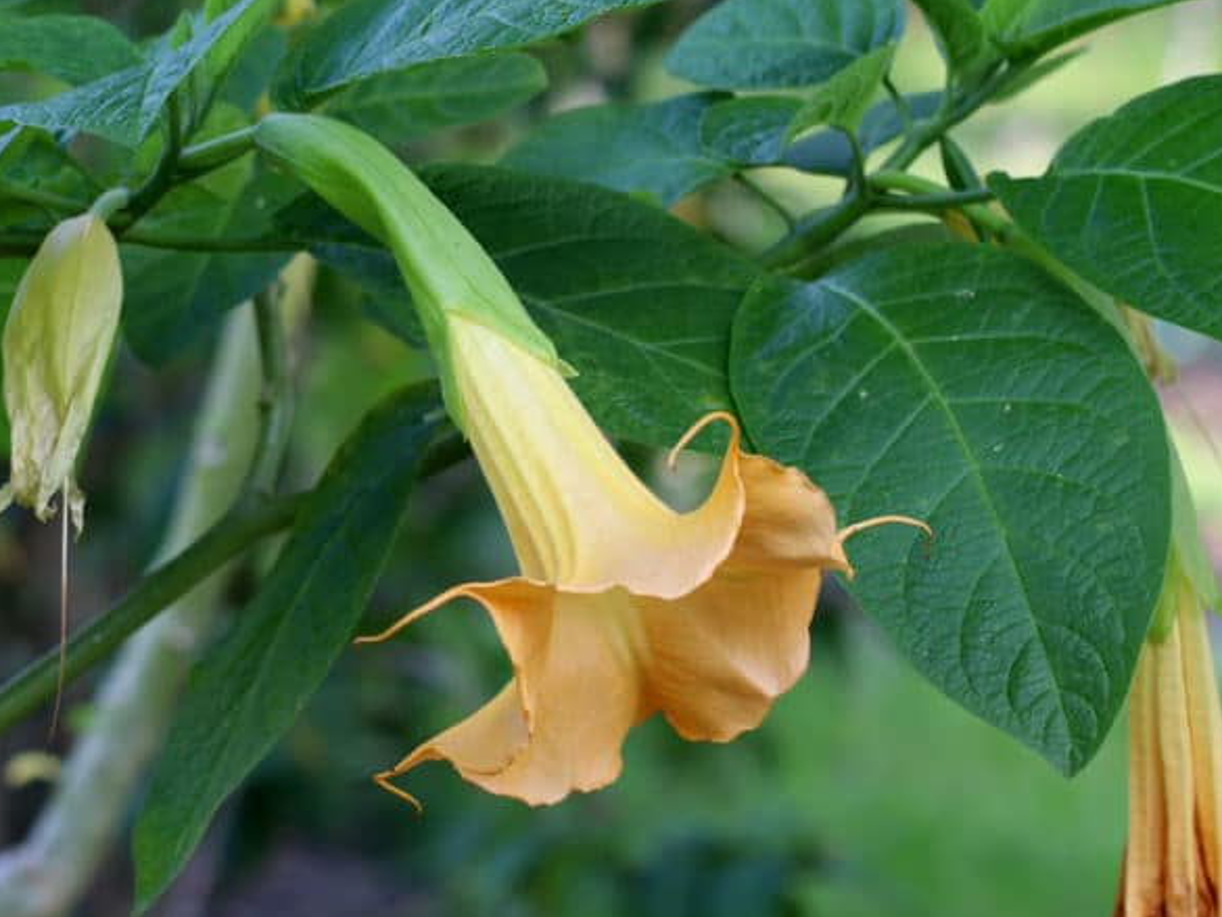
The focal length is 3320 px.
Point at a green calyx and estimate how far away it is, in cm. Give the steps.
Position in the image: (404, 228)
Endpoints: (274, 113), (558, 366)
Size in pixels = √((558 - 274)² + (366 - 113)²) = 380 px
Real size ≈ 10.5 cm
Distance from the camera = focal length · real size / size in pixels = 3320 · 10.5 / 380 = 91.7 cm
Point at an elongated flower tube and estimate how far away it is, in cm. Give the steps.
Position in the image: (579, 527)
Endpoints: (335, 122), (713, 738)
Size in pixels = √((713 - 335)² + (738 - 122)²) = 723 px
Real size ≈ 19.5 cm
Distance from the camera = focal length · real size / size in pixels = 3320 · 19.5 / 723 = 89.5 cm
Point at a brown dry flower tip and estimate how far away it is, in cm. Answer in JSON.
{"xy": [1187, 817], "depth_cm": 103.7}
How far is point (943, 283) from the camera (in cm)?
99.2
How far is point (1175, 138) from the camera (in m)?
0.994
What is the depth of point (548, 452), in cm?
91.4
